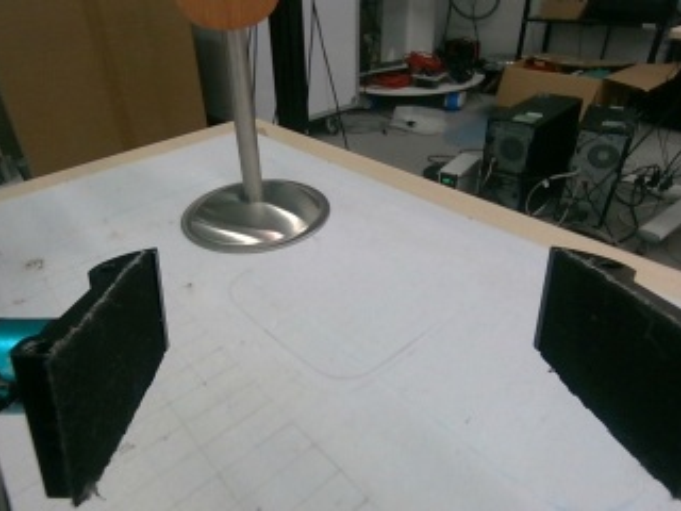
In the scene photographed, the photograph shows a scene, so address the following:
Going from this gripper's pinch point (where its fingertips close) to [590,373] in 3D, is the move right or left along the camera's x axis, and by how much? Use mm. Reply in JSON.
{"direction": "right", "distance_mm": 45}

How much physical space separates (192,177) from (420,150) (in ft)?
6.271

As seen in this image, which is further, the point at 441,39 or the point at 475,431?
the point at 441,39

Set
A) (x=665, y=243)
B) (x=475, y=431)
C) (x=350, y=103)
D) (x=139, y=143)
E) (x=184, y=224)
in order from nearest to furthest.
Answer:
(x=475, y=431) → (x=184, y=224) → (x=665, y=243) → (x=139, y=143) → (x=350, y=103)

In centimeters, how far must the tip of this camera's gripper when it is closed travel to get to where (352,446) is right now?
16.1

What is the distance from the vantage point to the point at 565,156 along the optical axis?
1.768 meters

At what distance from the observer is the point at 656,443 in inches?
2.87

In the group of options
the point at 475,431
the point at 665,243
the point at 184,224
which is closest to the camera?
the point at 475,431

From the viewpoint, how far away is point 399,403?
0.876ft

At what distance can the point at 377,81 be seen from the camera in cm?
280.8

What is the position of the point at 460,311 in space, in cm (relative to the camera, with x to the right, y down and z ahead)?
(8.3, 3.9, 33.2)

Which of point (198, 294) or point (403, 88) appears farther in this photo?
point (403, 88)

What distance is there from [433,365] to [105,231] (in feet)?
1.103

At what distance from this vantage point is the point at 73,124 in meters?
1.662

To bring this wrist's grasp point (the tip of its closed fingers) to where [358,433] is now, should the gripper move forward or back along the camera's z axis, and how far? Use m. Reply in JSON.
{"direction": "forward", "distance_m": 0.137}

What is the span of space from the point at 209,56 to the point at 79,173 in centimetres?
182.5

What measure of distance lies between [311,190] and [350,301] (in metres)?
0.182

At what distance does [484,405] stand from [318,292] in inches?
5.57

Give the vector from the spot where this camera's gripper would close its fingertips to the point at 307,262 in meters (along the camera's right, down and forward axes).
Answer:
(-0.027, 0.000, 0.272)

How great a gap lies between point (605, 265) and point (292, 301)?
27.3 centimetres

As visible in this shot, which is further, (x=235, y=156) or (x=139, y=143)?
(x=139, y=143)

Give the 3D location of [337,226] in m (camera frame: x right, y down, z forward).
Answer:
(-0.004, -0.027, 0.435)

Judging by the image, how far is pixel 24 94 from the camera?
60.18 inches

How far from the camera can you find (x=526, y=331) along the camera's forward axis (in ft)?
1.032

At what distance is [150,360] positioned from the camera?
0.282 feet

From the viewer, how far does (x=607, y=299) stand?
0.266ft

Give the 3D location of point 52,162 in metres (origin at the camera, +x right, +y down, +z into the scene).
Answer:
(-1.099, -0.354, 1.670)
